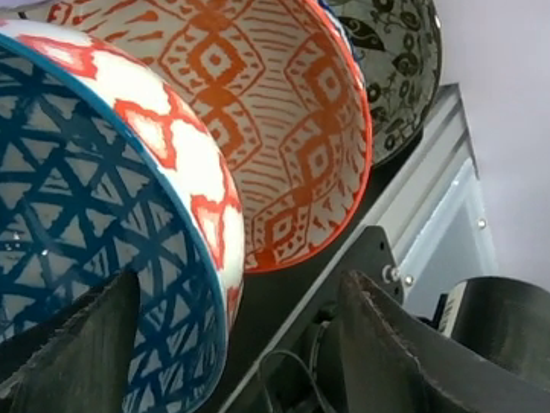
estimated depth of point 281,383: 31.2 cm
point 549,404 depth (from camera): 7.0 cm
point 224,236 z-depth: 11.9 cm
